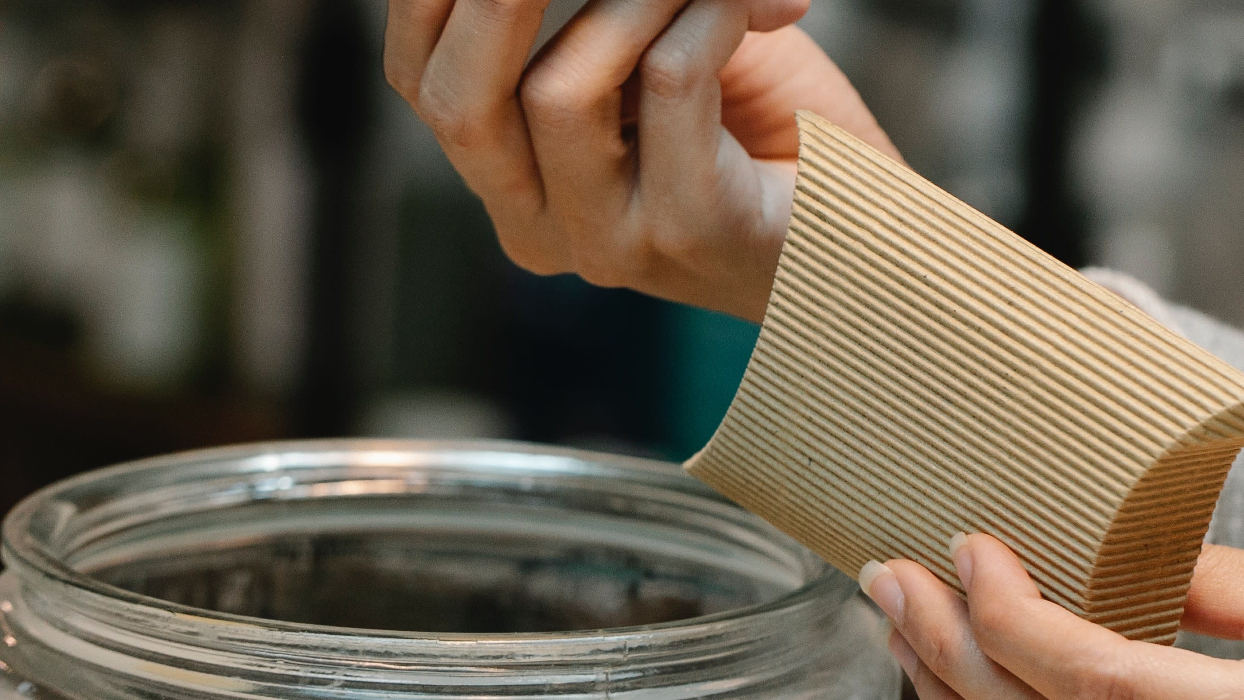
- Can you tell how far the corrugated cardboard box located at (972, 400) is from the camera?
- 39.2cm
